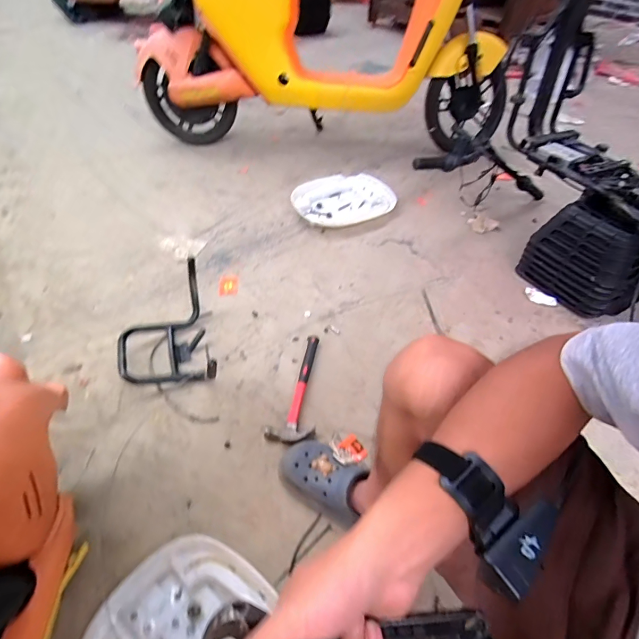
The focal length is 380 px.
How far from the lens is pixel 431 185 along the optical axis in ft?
4.68

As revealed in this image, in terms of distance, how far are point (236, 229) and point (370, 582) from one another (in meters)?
1.14

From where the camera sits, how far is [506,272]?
1.14 meters

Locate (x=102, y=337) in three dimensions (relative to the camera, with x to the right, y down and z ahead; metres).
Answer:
(-0.537, 0.045, 0.947)

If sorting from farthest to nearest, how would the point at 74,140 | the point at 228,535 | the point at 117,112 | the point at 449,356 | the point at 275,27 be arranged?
the point at 117,112 > the point at 74,140 > the point at 275,27 > the point at 228,535 > the point at 449,356

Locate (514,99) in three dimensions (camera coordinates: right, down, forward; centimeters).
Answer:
(51.9, -58.5, 101.7)

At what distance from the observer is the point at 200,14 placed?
133.6 centimetres

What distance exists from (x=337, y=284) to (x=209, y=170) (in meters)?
0.82

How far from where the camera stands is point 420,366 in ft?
1.23

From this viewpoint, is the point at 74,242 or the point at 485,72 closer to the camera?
the point at 74,242

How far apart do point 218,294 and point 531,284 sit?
88.2 centimetres

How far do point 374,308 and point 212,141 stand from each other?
1145mm

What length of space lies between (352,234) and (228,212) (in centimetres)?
44.1

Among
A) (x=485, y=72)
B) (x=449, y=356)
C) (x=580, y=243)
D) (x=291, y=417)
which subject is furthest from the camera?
(x=485, y=72)

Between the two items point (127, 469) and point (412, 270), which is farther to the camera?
point (412, 270)

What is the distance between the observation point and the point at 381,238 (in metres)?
1.23

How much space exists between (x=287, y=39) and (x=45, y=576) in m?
1.58

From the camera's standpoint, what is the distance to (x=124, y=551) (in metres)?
0.66

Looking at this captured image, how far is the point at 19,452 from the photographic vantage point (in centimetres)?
45.4

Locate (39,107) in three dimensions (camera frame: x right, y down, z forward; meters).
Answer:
(-1.395, -1.054, 1.899)

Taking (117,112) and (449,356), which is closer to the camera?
(449,356)

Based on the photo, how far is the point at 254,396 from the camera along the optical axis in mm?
850

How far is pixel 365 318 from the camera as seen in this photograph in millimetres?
1006
